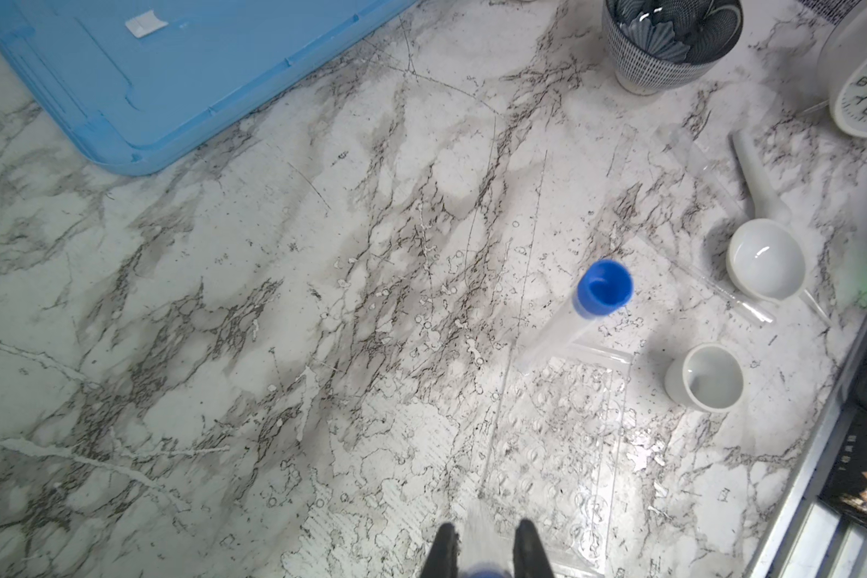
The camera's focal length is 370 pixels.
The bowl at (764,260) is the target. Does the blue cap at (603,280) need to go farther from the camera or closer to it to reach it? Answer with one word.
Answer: farther
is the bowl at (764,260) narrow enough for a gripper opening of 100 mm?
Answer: yes
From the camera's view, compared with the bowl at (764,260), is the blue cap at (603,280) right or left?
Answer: left
